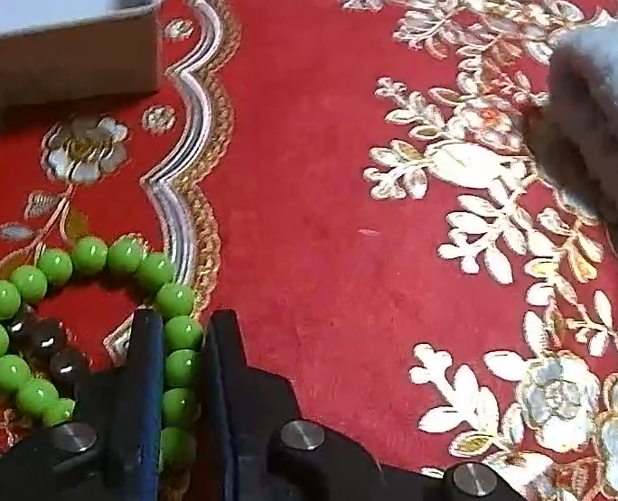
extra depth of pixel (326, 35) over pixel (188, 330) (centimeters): 8.5
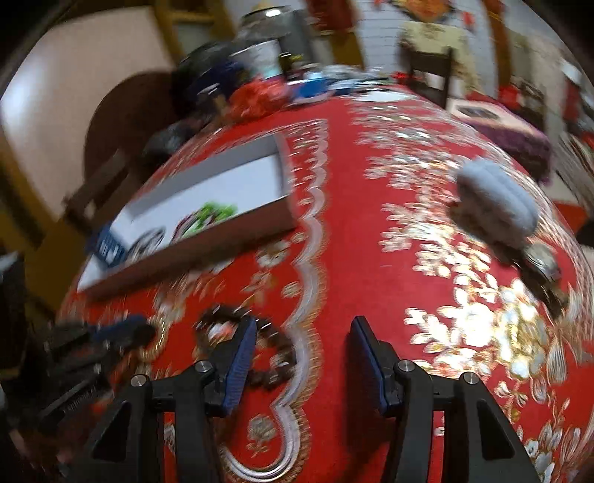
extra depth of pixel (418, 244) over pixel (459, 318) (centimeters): 4.3
